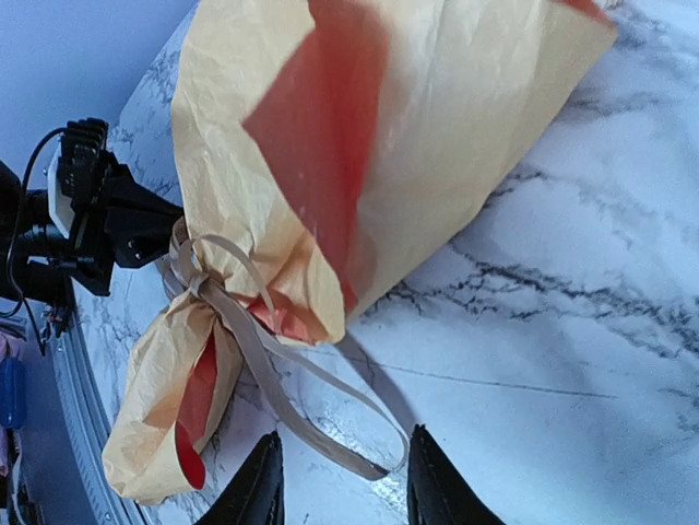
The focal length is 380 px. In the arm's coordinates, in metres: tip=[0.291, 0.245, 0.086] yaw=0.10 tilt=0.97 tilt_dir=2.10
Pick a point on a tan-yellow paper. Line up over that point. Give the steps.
Tan-yellow paper: at (459, 153)
Going straight down, the gripper lands at: (429, 430)
Offset right in the picture ≈ 0.040 m
Offset up in the picture ≈ 0.085 m
Picture right, in the arm's axes = (cos(yaw), sin(yaw)) = (cos(0.10), sin(0.10)) = (0.995, 0.100)
Picture up, in the arm's axes = (-sin(yaw), cos(yaw)) = (-0.100, 0.995)
Move = offset right × picture right + offset up × picture up = 0.040 × (0.995, 0.100) + 0.085 × (-0.100, 0.995) = (0.031, 0.089) m
Target = tip + move = (0.291, 0.245) + (0.031, 0.089) = (0.322, 0.334) m
Length of the move = √(0.031² + 0.089²) = 0.094 m
Lined up to begin with (within 0.02 m)? 0.094 ≥ 0.02, so no
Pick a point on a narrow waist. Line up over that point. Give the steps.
Narrow waist: at (197, 279)
Going straight down, the gripper lands at: (429, 430)
Offset right in the picture ≈ -0.114 m
Offset up in the picture ≈ 0.080 m
Picture right, in the arm's axes = (cos(yaw), sin(yaw)) = (cos(0.10), sin(0.10)) = (0.995, 0.100)
Picture up, in the arm's axes = (-sin(yaw), cos(yaw)) = (-0.100, 0.995)
Move = offset right × picture right + offset up × picture up = -0.114 × (0.995, 0.100) + 0.080 × (-0.100, 0.995) = (-0.121, 0.068) m
Target = tip + move = (0.291, 0.245) + (-0.121, 0.068) = (0.170, 0.313) m
Length of the move = √((-0.121)² + 0.068²) = 0.139 m
Lined up to begin with (within 0.02 m)? 0.139 ≥ 0.02, so no
